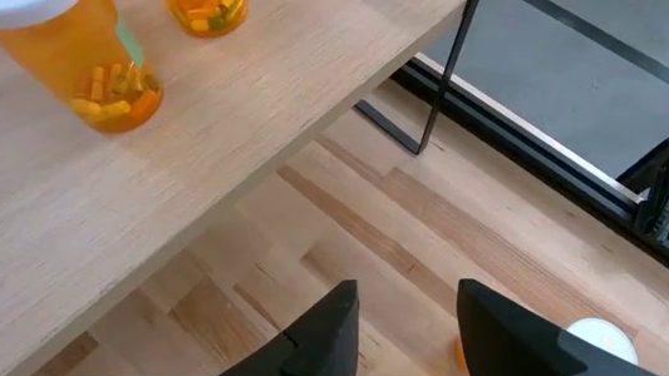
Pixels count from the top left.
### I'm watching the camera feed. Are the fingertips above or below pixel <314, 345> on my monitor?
above

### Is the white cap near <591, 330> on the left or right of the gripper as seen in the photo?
right

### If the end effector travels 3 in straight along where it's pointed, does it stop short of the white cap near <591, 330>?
yes

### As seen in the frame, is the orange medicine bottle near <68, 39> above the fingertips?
yes

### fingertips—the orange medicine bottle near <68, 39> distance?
5.6 in

